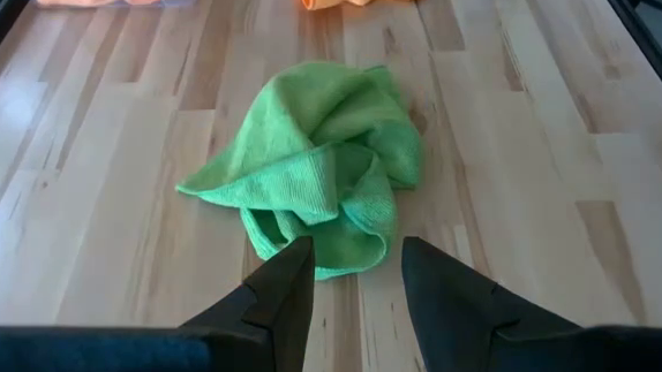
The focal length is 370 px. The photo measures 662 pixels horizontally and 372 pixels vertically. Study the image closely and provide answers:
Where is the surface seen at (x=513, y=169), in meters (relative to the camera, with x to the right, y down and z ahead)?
(0.160, -0.014, 0.326)

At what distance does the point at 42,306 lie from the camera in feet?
0.905

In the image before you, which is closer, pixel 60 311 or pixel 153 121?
pixel 60 311

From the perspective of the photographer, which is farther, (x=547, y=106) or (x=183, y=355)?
(x=547, y=106)

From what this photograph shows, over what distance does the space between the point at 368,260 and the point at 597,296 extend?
6.61 inches

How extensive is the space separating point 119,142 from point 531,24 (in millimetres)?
462

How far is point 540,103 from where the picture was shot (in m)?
0.366

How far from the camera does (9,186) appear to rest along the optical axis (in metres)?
0.334

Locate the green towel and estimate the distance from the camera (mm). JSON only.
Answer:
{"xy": [316, 177], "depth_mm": 264}

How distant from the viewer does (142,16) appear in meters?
0.461

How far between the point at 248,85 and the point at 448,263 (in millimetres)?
349

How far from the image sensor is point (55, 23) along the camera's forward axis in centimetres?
45.9

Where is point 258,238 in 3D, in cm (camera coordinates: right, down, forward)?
(-5.5, 4.0, 28.4)

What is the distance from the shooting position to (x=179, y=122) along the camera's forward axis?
368 mm

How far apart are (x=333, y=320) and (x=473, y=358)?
0.211 m

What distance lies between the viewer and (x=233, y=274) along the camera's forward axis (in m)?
0.285

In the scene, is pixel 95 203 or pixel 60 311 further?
pixel 95 203

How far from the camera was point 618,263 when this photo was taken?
280 millimetres
